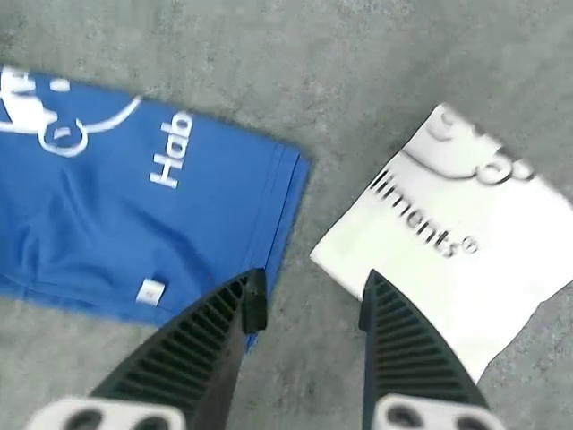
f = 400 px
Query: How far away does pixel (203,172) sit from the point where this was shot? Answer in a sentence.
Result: Pixel (203,172) has a depth from the camera of 28.2 cm.
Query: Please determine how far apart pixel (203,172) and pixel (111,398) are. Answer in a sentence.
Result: The real-world distance between pixel (203,172) and pixel (111,398) is approximately 21.9 cm.
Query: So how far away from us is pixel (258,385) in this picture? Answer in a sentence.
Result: From where the picture was taken, pixel (258,385) is about 29.0 cm away.
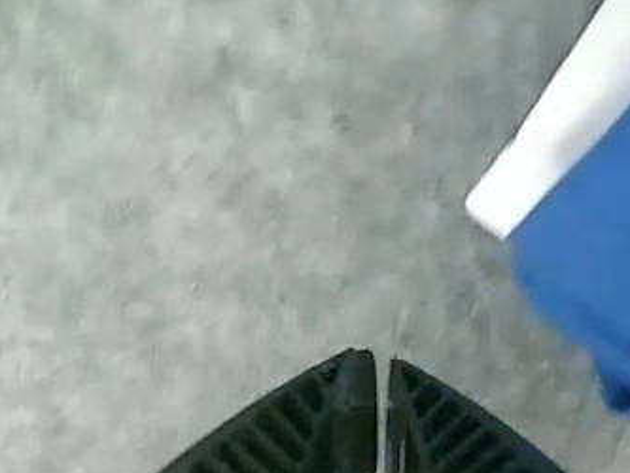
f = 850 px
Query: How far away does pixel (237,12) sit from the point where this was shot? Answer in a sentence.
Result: Pixel (237,12) has a depth from the camera of 19.0 cm.
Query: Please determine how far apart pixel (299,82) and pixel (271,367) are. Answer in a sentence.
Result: The real-world distance between pixel (299,82) and pixel (271,367) is approximately 7.8 cm.
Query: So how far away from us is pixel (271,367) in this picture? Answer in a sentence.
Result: From where the picture was taken, pixel (271,367) is about 22.9 cm away.
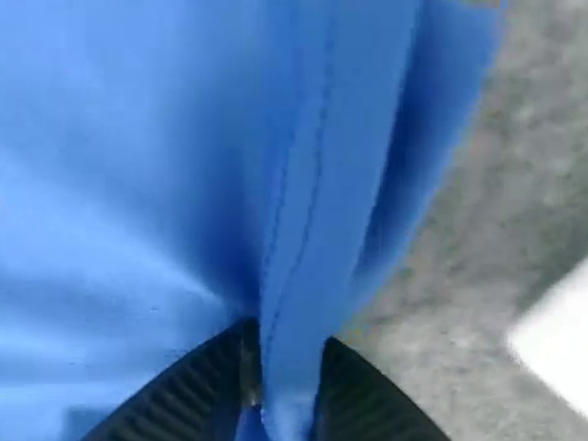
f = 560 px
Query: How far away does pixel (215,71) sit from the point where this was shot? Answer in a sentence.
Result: Pixel (215,71) has a depth from the camera of 9.1 cm.
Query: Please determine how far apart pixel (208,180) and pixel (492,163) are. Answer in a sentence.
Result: The real-world distance between pixel (208,180) and pixel (492,163) is approximately 5.0 cm.
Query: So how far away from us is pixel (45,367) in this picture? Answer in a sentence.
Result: From where the picture was taken, pixel (45,367) is about 12.4 cm away.
